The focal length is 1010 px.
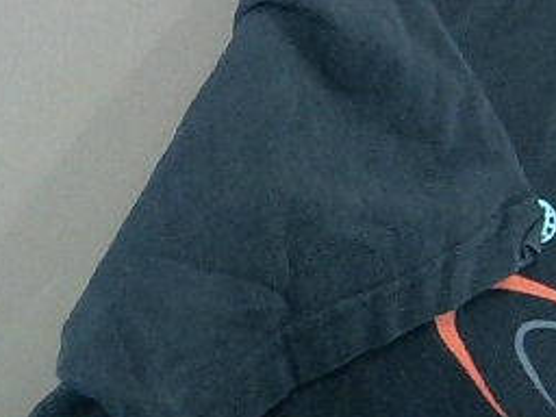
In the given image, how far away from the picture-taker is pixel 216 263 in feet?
1.118

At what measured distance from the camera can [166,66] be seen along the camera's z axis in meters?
0.375

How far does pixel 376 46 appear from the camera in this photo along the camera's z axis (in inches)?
15.05

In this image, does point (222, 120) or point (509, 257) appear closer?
point (222, 120)

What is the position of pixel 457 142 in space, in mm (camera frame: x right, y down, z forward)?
(67, -24, 394)

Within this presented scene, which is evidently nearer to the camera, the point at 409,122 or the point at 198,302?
the point at 198,302

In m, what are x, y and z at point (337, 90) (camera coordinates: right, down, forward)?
(0.021, -0.042, 0.379)

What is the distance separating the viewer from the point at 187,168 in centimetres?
34.0

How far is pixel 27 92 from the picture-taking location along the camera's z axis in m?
0.351

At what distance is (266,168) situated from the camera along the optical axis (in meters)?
0.355

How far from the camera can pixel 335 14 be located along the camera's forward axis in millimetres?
380

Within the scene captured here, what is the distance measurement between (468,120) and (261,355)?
12.3 cm

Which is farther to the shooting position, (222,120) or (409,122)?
(409,122)

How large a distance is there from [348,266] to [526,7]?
0.467ft

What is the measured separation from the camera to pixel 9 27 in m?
0.356

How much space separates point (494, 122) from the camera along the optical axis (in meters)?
0.398

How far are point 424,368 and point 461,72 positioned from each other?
0.112 metres

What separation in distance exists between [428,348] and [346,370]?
0.036m

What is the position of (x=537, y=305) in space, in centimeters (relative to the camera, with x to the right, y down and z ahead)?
(10.2, 3.8, 40.6)

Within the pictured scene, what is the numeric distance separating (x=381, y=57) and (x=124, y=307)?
136 millimetres

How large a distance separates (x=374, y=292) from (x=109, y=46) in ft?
0.428
